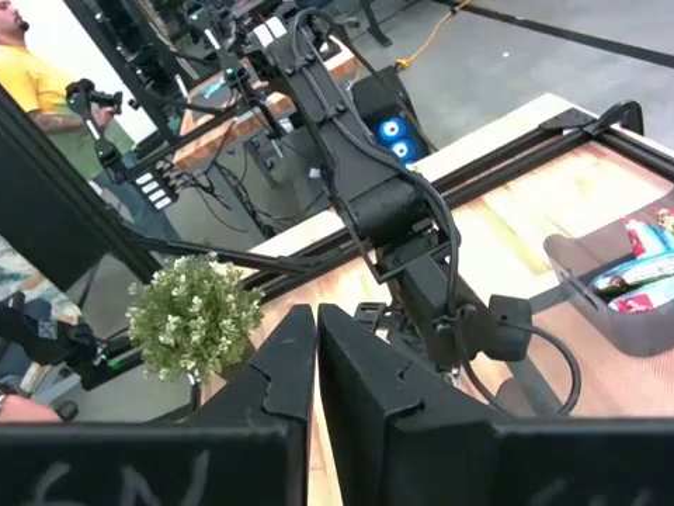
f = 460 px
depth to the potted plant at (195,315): 57.8 cm
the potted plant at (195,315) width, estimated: 17.4 cm
